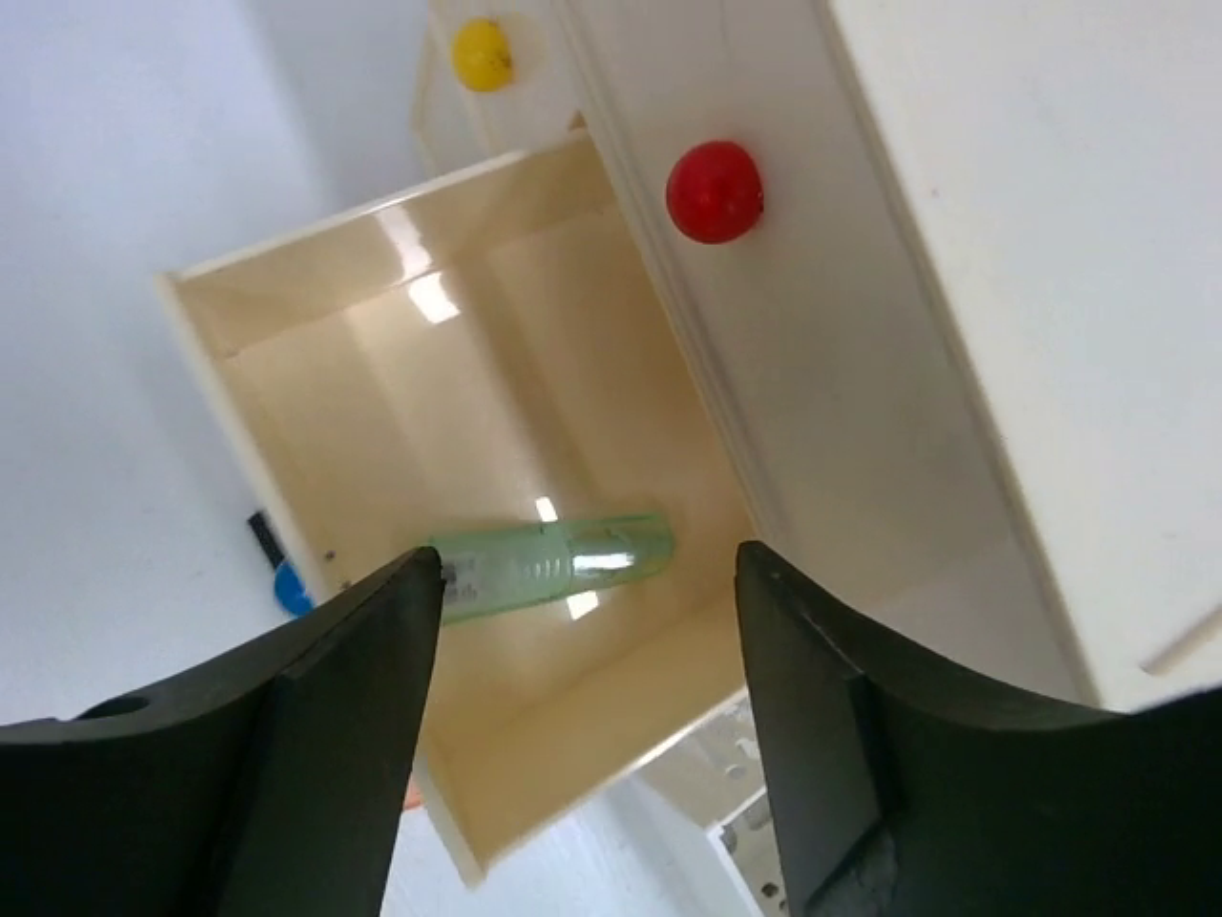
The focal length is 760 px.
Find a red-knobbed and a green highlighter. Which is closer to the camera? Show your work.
Red-knobbed: at (716, 191), depth ≈ 14.0 cm
Green highlighter: at (556, 562), depth ≈ 23.8 cm
Comparison: 14.0 < 23.8
Closer to the camera: red-knobbed
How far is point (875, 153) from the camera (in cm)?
11.4
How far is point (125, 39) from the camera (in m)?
0.289
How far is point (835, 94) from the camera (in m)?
0.116
